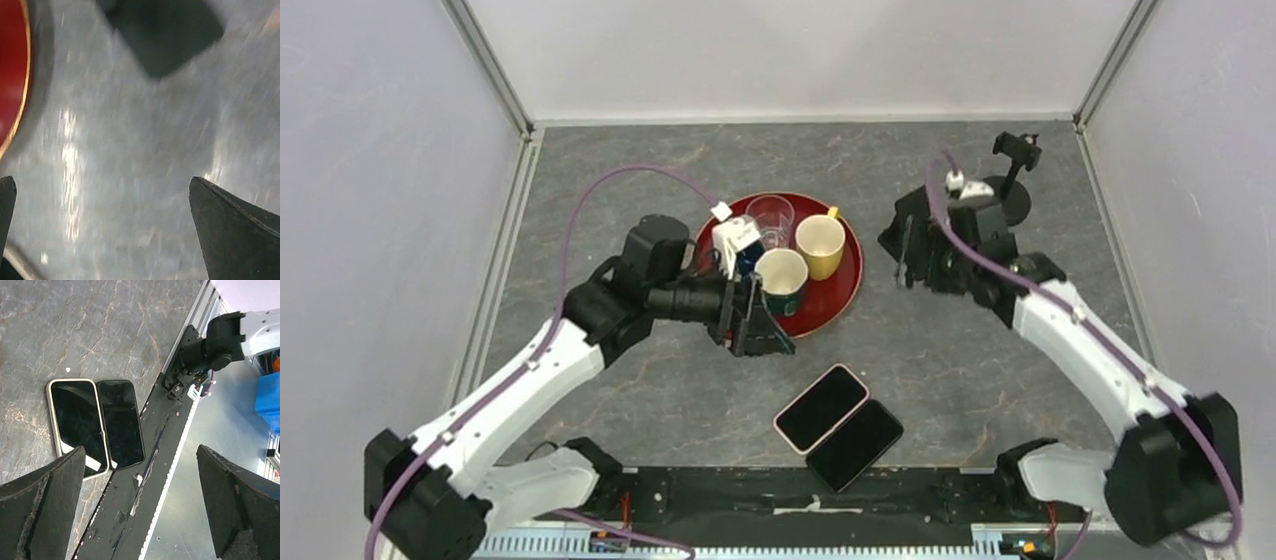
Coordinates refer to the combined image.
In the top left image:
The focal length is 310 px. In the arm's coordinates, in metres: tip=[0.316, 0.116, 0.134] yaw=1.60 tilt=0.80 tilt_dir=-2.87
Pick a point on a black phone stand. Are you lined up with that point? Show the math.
Black phone stand: pixel (158, 23)
Going straight down, the gripper lands at: (136, 152)
Gap right in the picture ≈ 0.019 m
Gap up in the picture ≈ 0.105 m
Picture right, in the arm's axes = (cos(yaw), sin(yaw)) = (cos(1.60), sin(1.60)) = (-0.029, 1.000)
Picture up, in the arm's axes = (-sin(yaw), cos(yaw)) = (-1.000, -0.029)
Move = gap right × picture right + gap up × picture up = 0.019 × (-0.029, 1.000) + 0.105 × (-1.000, -0.029) = (-0.106, 0.016) m
Goal = tip + move = (0.316, 0.116) + (-0.106, 0.016) = (0.210, 0.132) m
Distance to move = √((-0.106)² + 0.016²) = 0.107 m
Lined up (within 0.02 m)? 0.107 ≥ 0.02, so no
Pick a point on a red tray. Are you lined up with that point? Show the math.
Red tray: pixel (13, 94)
Going straight down, the gripper lands at: (136, 152)
Gap right in the picture ≈ -0.112 m
Gap up in the picture ≈ 0.051 m
Picture right, in the arm's axes = (cos(yaw), sin(yaw)) = (cos(1.60), sin(1.60)) = (-0.029, 1.000)
Picture up, in the arm's axes = (-sin(yaw), cos(yaw)) = (-1.000, -0.029)
Move = gap right × picture right + gap up × picture up = -0.112 × (-0.029, 1.000) + 0.051 × (-1.000, -0.029) = (-0.048, -0.113) m
Goal = tip + move = (0.316, 0.116) + (-0.048, -0.113) = (0.268, 0.003) m
Distance to move = √((-0.048)² + (-0.113)²) = 0.123 m
Lined up (within 0.02 m)? 0.123 ≥ 0.02, so no
